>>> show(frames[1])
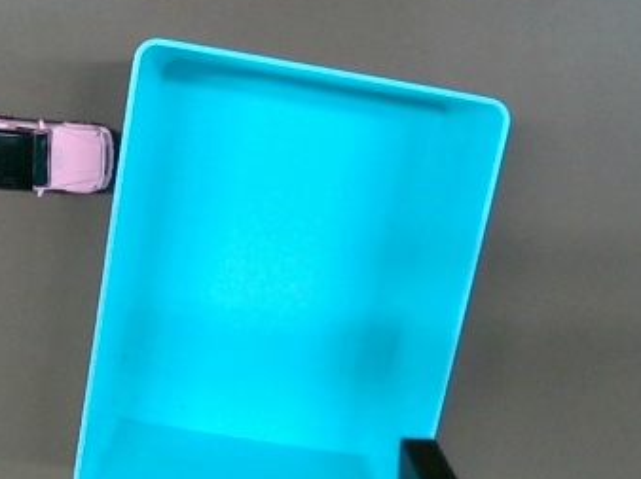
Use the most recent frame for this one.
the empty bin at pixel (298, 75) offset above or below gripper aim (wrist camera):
Up by 9.6 cm
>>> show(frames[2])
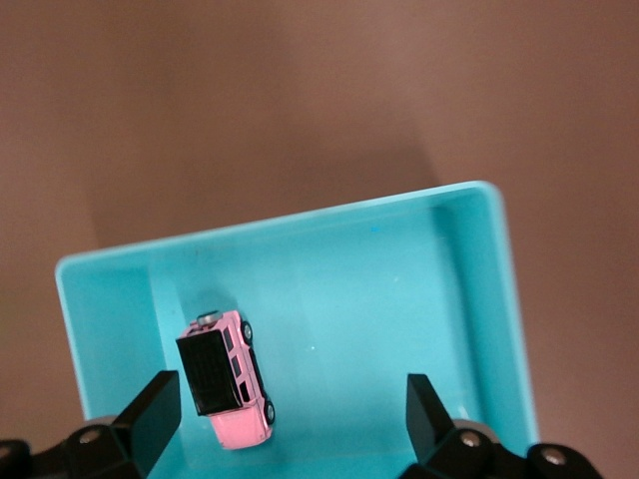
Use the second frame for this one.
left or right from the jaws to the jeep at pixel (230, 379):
Left
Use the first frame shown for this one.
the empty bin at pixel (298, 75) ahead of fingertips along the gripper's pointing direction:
33.7 cm
